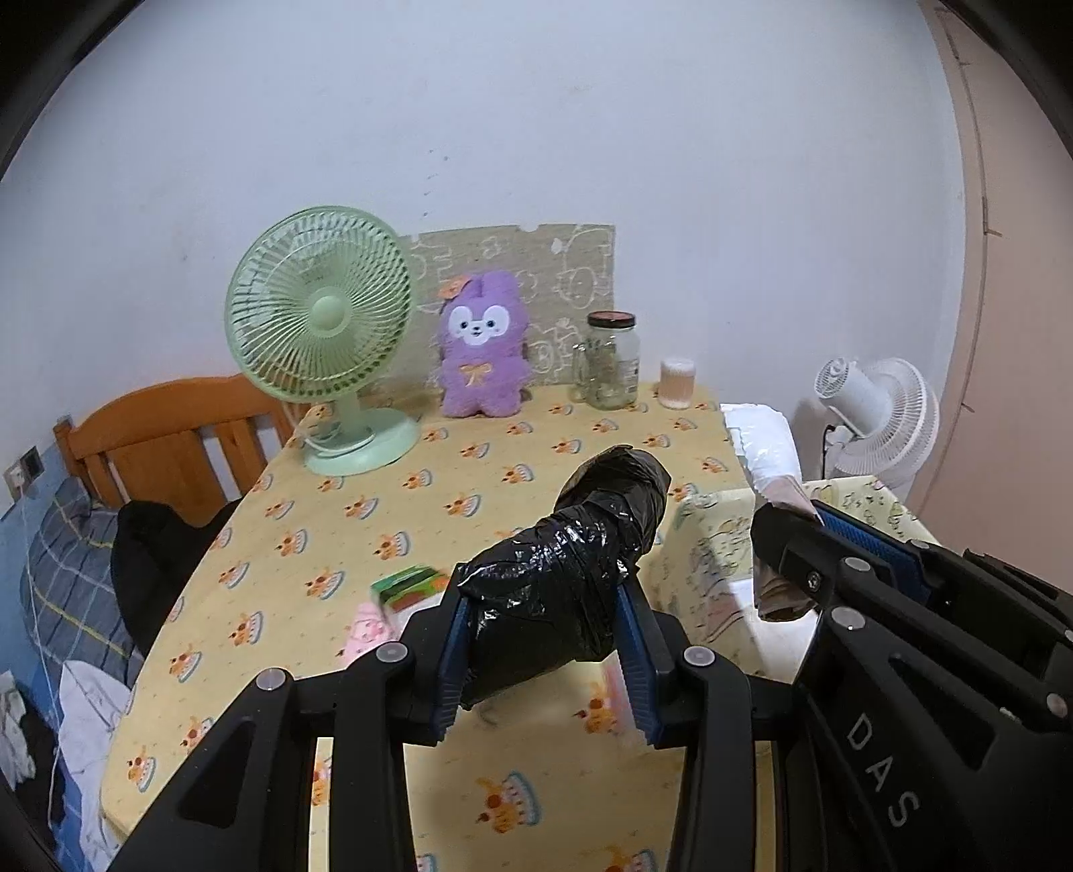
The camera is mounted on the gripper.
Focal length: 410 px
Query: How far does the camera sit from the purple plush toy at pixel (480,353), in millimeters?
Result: 561 mm
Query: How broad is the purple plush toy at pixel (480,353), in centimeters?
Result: 12.4 cm
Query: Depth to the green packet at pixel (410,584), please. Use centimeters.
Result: 27.6 cm
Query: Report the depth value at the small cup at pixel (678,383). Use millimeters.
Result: 595 mm
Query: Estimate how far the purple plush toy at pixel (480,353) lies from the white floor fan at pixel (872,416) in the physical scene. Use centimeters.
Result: 70.2 cm
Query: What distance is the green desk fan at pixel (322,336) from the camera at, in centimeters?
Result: 35.4 cm
